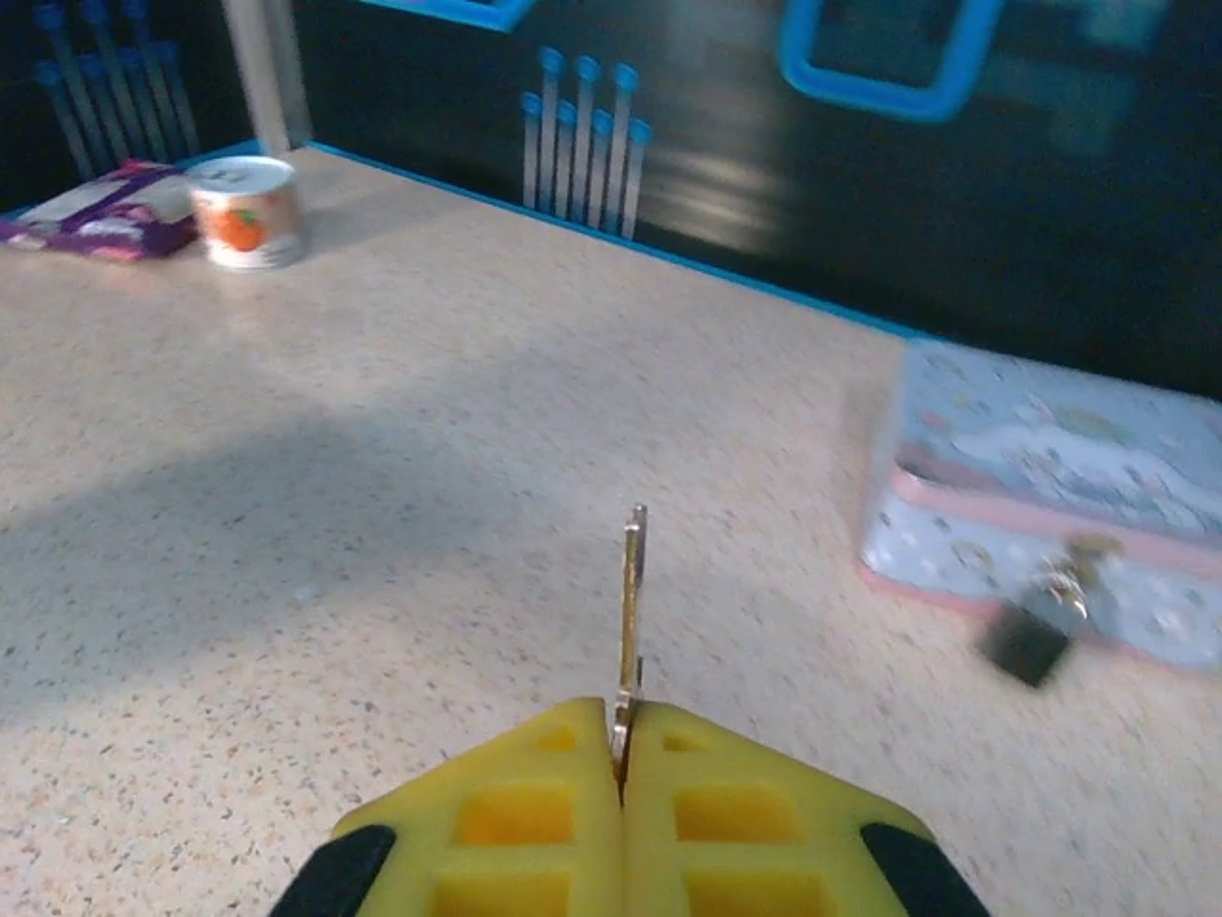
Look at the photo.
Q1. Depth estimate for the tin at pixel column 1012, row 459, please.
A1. Roughly 342 mm from the viewpoint.

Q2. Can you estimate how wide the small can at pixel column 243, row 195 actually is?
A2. My estimate is 73 mm.

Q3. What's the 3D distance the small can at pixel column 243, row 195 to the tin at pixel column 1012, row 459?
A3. Somewhere around 525 mm.

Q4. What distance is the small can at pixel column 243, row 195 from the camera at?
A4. Looks like 533 mm.

